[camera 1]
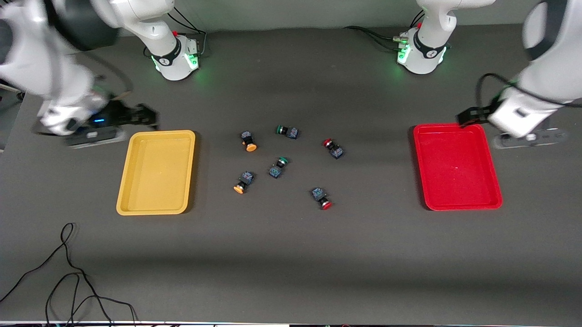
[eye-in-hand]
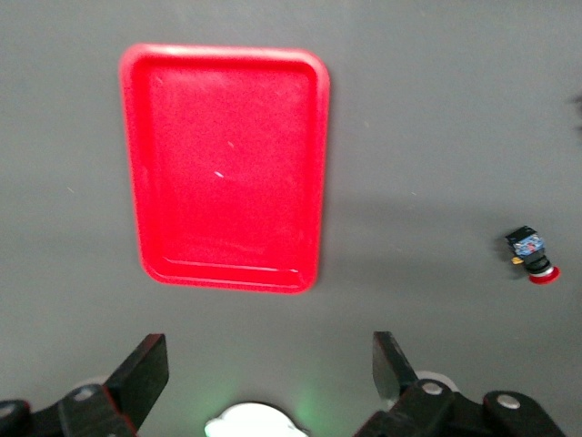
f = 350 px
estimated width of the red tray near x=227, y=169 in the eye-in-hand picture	26.9 cm
